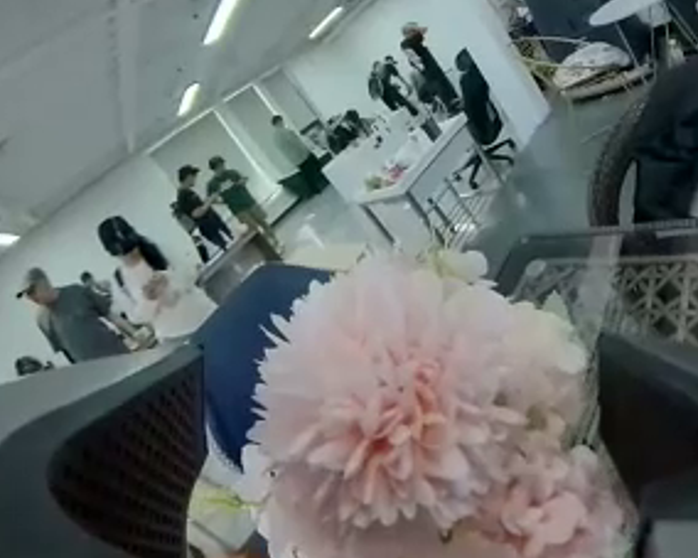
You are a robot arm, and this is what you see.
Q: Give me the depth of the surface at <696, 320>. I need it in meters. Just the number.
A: 0.289
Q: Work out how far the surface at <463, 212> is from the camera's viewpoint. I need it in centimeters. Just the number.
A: 230.3
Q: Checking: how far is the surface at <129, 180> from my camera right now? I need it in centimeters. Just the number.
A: 497.9
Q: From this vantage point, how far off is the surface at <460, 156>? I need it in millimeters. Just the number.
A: 1989
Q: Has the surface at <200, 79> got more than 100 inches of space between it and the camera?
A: yes
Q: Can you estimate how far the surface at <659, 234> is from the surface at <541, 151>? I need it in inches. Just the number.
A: 81.2
